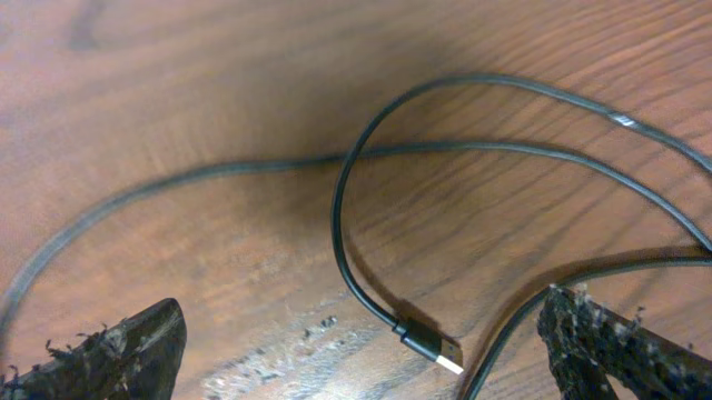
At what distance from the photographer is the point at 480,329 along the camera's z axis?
0.175m

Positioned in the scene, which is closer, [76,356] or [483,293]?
[76,356]

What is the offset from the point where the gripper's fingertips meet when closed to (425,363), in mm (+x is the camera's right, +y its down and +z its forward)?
(35, 45, 79)

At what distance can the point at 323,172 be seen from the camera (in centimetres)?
19.3

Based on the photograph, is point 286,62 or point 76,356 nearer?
point 76,356

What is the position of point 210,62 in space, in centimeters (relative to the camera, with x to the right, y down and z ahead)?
(-8.2, -7.9, 20.8)

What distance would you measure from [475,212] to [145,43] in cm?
21.3

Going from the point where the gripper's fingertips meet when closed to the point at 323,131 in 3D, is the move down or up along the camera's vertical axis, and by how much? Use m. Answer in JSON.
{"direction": "up", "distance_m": 0.071}

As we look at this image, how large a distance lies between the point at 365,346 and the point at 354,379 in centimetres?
1.7

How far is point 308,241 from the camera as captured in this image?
18.8 cm

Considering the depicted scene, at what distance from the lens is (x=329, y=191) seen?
0.191 metres

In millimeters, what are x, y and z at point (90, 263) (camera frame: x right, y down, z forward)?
(-142, 36, 194)

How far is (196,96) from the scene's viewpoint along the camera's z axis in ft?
0.675

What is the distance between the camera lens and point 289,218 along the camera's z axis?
0.191 metres

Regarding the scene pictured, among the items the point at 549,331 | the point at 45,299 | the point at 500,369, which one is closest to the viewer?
the point at 549,331

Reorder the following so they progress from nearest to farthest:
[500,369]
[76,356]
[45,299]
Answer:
[76,356] → [500,369] → [45,299]

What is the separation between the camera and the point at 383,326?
0.586 feet

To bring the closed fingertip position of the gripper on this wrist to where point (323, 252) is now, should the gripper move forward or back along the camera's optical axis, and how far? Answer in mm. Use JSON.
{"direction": "forward", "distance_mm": 92}

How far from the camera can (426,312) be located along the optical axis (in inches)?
7.01

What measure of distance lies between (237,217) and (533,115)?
16.6 centimetres

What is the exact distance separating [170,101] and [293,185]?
8.8 centimetres

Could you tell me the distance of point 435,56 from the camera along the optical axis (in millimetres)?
199

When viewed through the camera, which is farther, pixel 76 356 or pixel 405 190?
pixel 405 190

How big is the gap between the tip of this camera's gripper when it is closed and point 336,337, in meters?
0.092

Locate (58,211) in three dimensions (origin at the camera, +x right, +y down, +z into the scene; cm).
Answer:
(-16.5, 0.7, 20.0)

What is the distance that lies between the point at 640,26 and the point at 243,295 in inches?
10.09

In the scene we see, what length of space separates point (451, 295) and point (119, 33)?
24.3 cm
